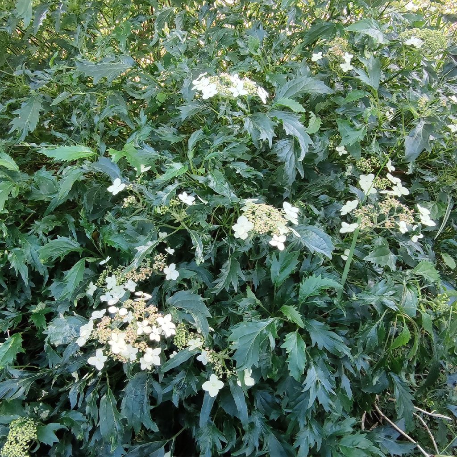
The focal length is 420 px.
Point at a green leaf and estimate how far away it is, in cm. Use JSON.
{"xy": [110, 420], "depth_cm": 72.0}
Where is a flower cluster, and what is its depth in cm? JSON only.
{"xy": [227, 86], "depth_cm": 74.1}
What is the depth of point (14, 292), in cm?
87.3
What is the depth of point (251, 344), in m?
0.66
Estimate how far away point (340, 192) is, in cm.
87.2
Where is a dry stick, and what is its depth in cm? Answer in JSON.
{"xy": [433, 414], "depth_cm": 83.0}
